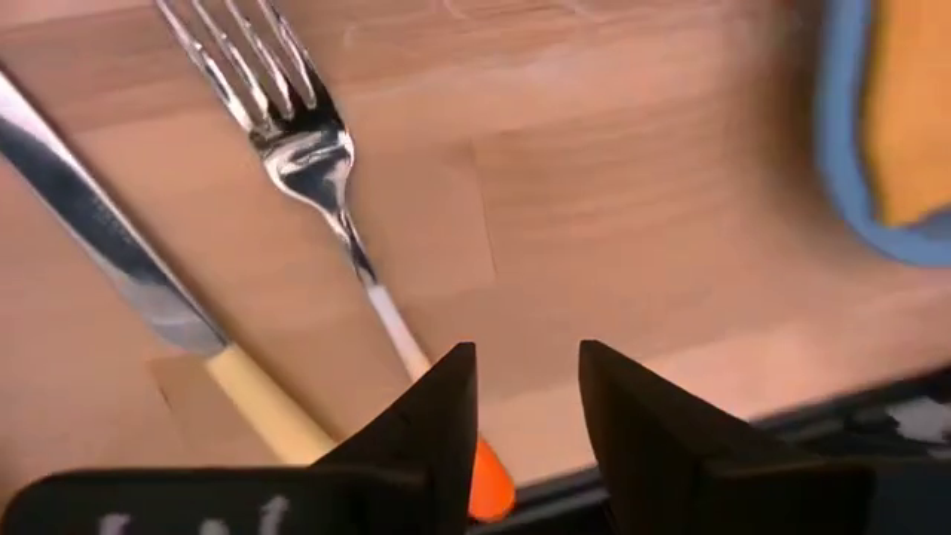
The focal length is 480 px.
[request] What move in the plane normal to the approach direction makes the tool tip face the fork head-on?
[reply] 2.5 inches to the left, 1.9 inches up.
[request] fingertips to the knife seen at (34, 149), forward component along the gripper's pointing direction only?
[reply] ~1.4 inches.
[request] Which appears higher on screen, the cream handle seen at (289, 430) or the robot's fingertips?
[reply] The robot's fingertips.
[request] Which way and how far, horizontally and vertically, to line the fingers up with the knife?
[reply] 5.2 inches to the left, 1.7 inches up.
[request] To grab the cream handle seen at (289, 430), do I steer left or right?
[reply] Left.
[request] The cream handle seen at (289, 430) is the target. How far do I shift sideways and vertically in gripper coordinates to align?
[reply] 3.2 inches to the left, 2.4 inches down.
